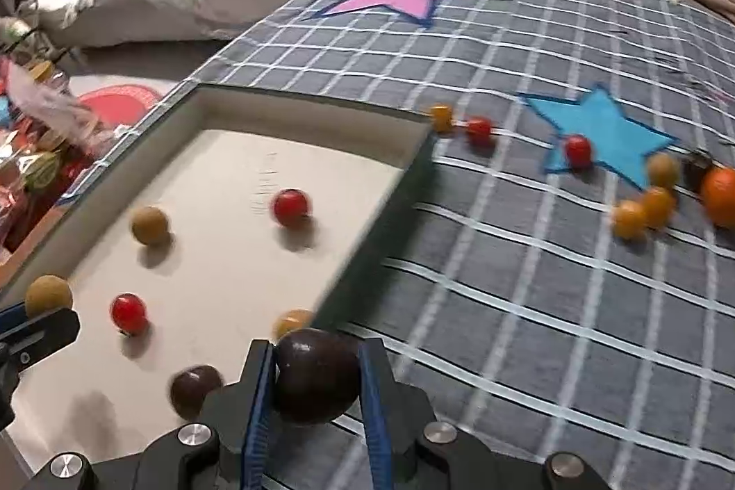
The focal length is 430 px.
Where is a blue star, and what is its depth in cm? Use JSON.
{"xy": [620, 140], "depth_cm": 23.9}
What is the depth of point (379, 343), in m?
0.117
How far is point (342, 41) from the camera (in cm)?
39.5
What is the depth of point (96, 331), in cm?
24.1
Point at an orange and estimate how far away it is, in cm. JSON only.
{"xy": [658, 202], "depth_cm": 18.5}
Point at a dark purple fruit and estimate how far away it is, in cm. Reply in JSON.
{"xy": [318, 365], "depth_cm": 11.1}
